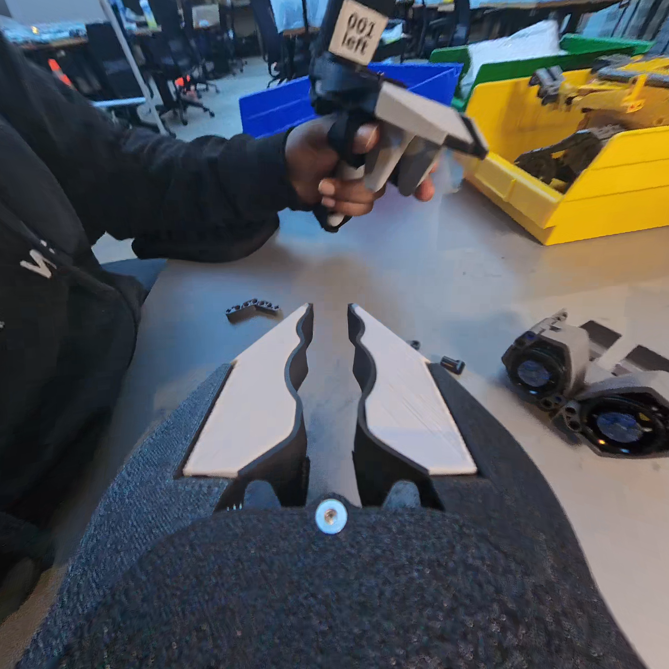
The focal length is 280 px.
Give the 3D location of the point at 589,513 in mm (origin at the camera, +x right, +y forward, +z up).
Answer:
(131, 144, -92)

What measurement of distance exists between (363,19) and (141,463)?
30.9cm

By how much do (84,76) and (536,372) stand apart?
4.217 metres

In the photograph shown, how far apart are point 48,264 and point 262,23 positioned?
12.513ft

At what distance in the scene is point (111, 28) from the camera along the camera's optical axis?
227.5 cm

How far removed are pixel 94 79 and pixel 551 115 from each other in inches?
154.85

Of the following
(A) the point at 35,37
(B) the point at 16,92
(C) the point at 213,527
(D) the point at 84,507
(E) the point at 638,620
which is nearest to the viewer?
(C) the point at 213,527

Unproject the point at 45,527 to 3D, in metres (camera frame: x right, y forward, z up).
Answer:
(-0.163, 0.158, -0.108)

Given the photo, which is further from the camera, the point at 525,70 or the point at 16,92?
the point at 525,70

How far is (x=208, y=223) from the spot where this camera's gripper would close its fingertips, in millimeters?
241

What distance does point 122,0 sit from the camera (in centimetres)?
323.9

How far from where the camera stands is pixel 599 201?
252 millimetres

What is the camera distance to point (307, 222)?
1.176 ft

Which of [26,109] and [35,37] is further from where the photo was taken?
[35,37]

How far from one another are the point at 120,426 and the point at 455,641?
228mm

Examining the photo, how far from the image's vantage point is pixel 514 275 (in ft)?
0.872

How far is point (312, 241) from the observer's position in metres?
0.331

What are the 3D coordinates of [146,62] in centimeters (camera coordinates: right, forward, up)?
(-208.4, 310.6, 301.0)

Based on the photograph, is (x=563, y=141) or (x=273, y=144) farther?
(x=563, y=141)

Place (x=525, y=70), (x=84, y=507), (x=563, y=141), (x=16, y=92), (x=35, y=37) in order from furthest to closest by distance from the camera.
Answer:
1. (x=35, y=37)
2. (x=525, y=70)
3. (x=563, y=141)
4. (x=16, y=92)
5. (x=84, y=507)

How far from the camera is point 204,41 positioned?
14.398ft

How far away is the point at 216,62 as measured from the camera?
4810 mm

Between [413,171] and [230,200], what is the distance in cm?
18.6

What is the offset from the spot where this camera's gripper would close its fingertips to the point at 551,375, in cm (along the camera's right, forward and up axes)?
(12.5, 0.9, -3.8)

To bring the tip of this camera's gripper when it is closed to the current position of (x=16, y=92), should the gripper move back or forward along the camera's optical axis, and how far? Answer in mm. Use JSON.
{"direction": "forward", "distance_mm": 70}

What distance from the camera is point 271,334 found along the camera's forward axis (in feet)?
0.357

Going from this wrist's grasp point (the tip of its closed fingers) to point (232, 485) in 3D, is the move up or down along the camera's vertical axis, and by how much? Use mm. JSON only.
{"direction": "down", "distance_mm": 47}
